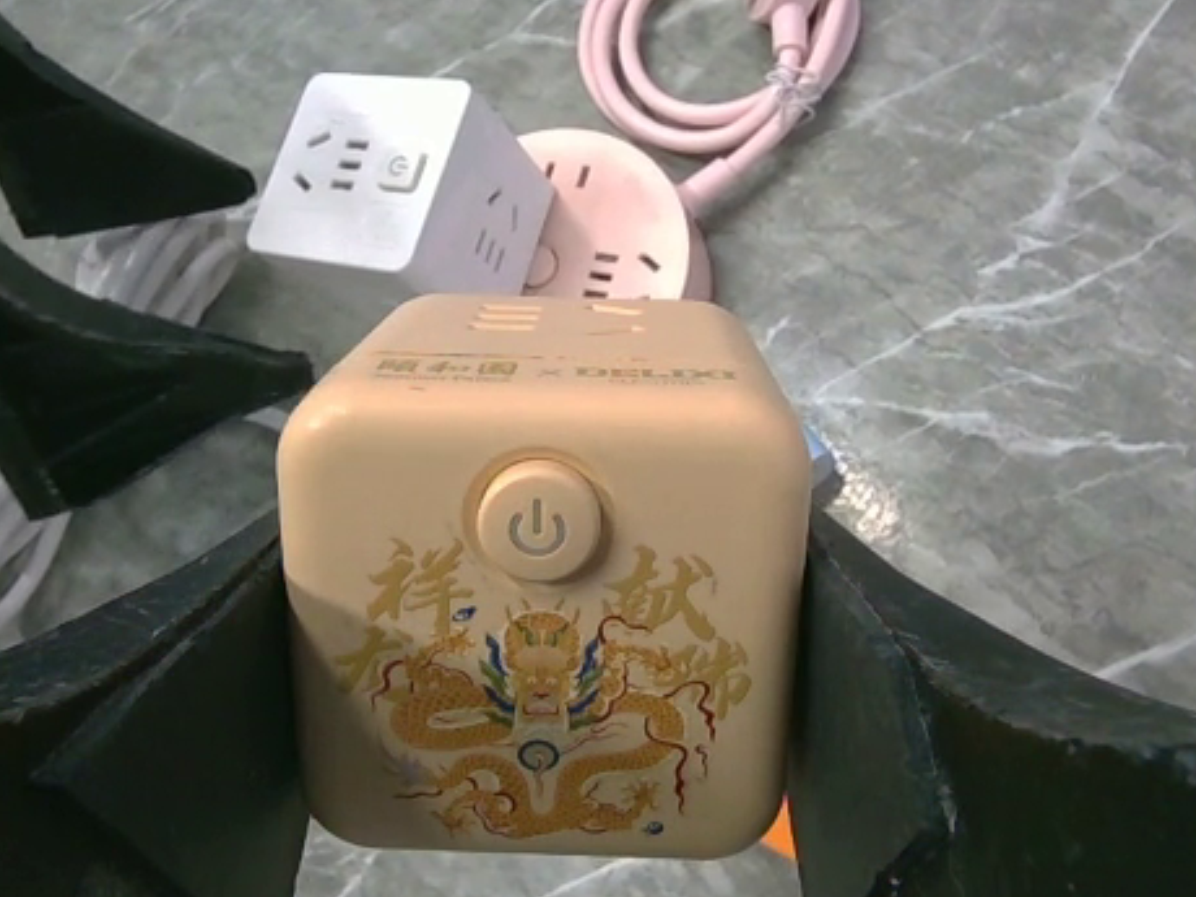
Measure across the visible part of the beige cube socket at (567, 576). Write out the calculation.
Real size ≈ 5.4 cm
Endpoints: (286, 569), (798, 582)
Size in pixels = √((798 - 286)² + (582 - 569)²) = 512 px
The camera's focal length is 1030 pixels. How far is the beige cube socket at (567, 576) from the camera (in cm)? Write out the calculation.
Depth = focal length × real size / size in pixels = 1030 × 5.4 / 512 = 10.9 cm
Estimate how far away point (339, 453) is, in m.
0.104
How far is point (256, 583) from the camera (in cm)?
10.7
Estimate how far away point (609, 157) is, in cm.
32.9
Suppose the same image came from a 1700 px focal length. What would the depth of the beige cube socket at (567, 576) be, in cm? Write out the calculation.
Depth = focal length × real size / size in pixels = 1700 × 5.4 / 512 = 17.9 cm
